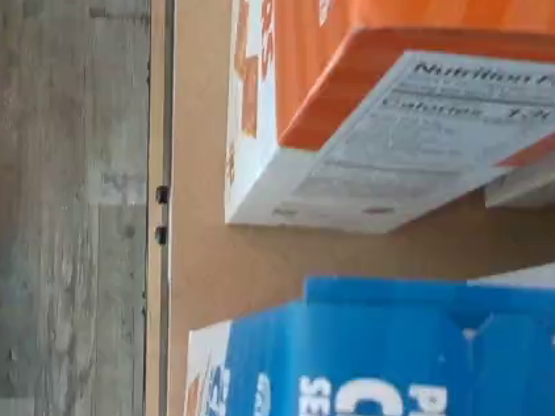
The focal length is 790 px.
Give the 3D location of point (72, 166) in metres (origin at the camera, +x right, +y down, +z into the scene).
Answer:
(-0.275, -0.056, 1.055)

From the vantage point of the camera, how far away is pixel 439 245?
0.356m

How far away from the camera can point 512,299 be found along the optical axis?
131 millimetres

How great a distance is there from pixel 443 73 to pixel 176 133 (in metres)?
0.202

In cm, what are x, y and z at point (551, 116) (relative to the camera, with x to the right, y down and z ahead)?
(6.1, -2.0, 18.1)

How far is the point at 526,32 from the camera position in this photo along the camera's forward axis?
0.142 metres

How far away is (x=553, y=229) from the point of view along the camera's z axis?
0.366 meters

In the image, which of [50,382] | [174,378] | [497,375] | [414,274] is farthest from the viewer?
[50,382]

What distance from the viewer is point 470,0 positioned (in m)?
0.141

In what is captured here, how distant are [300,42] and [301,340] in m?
0.085

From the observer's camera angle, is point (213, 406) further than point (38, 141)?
No

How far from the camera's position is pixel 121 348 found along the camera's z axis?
102.3 centimetres

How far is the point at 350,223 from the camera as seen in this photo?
1.050ft

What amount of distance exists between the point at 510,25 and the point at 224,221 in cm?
21.3

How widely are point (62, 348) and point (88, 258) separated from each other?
119 millimetres

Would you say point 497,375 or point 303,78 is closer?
point 497,375

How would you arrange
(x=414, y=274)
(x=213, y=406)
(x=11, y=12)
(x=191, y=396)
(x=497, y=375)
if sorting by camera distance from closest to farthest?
1. (x=497, y=375)
2. (x=213, y=406)
3. (x=191, y=396)
4. (x=414, y=274)
5. (x=11, y=12)

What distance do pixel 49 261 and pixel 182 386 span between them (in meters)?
0.749

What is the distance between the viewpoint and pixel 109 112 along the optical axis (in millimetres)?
1077

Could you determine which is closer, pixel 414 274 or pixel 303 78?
pixel 303 78

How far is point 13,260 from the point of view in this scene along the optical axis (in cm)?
101.9

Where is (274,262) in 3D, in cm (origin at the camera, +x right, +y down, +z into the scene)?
(-0.1, 2.3, 34.0)
